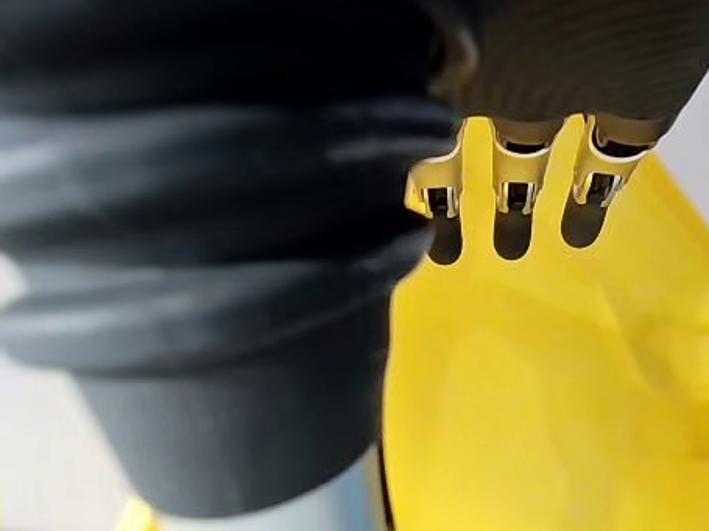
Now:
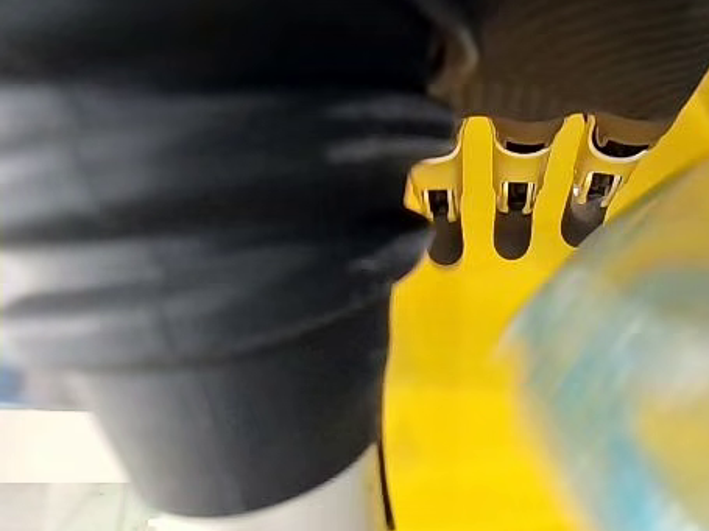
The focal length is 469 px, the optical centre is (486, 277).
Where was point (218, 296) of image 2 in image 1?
on the gripper
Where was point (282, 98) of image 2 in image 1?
on the gripper
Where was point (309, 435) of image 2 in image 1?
on the gripper
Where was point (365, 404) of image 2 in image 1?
on the gripper
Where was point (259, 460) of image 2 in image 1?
on the gripper
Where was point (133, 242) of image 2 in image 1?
on the gripper
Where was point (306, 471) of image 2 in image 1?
on the gripper
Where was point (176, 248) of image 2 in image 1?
on the gripper
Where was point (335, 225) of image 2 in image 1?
on the gripper
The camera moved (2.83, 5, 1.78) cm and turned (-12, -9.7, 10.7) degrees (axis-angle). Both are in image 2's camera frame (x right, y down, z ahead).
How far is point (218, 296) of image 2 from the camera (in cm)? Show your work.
In image 1: it moves with the camera, so can't triangulate
Estimated depth ≈ 4.7 cm
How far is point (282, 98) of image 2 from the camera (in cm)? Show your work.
In image 1: it moves with the camera, so can't triangulate
Estimated depth ≈ 4.2 cm
